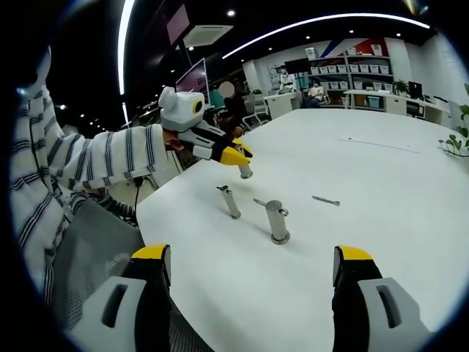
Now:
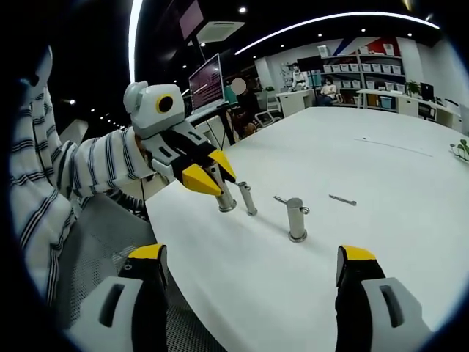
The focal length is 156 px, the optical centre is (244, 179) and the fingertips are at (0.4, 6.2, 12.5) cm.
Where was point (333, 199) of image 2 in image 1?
[316, 200]
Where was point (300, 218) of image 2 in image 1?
[281, 220]
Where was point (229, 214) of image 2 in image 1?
[214, 217]
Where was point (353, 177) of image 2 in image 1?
[337, 177]
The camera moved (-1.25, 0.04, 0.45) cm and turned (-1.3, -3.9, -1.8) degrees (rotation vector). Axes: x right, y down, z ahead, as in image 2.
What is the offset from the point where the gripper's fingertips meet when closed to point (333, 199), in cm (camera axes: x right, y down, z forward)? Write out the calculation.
In image 1: (316, 200)
Lens distortion: too large to triangulate
Depth ≈ 23.4 cm
Right of the camera ≈ 15.3 cm
Down from the camera ≈ 3.4 cm
From the fingertips = (right, down, depth) - fingertips = (15.3, 3.4, 23.4) - (0.4, 6.2, 12.5) = (14.9, -2.8, 10.9) cm
Between the fingers? no
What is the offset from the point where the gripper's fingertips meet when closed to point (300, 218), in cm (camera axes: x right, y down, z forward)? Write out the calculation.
In image 1: (281, 220)
Lens distortion: small
Corrected for the turn = (281, 220) rotated by (1.3, 3.9, 1.8) degrees = (291, 218)
Disparity in x = 291 - 300 = -9 px, too small to triangulate
Depth ≈ 17.3 cm
Right of the camera ≈ 6.7 cm
Down from the camera ≈ 4.7 cm
From the fingertips = (right, down, depth) - fingertips = (6.7, 4.7, 17.3) - (0.4, 6.2, 12.5) = (6.3, -1.5, 4.8) cm
Between the fingers? no
